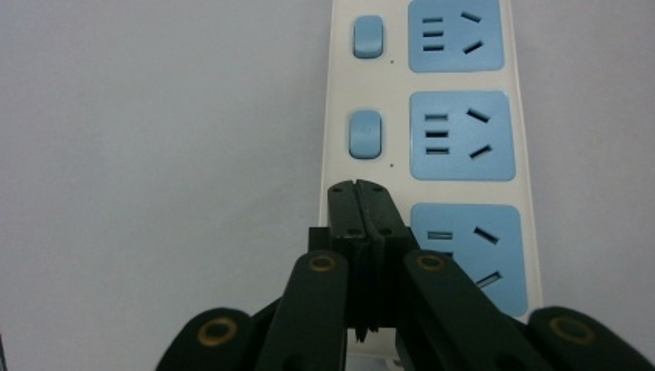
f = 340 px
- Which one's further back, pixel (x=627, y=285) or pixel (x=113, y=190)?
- The farther one is pixel (x=113, y=190).
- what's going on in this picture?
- a closed black gripper is in front of a white power strip with blue sockets and switches, lying on a plain pale surface.
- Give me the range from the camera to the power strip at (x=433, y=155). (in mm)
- 116 mm or so.
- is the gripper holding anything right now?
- no, it looks closed and empty
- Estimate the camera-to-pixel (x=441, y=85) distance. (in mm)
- 123 mm, roughly.
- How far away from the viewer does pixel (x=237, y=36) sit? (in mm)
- Around 180 mm.
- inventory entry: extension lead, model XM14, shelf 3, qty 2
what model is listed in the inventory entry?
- XM14
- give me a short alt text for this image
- black gripper over a white and blue power strip
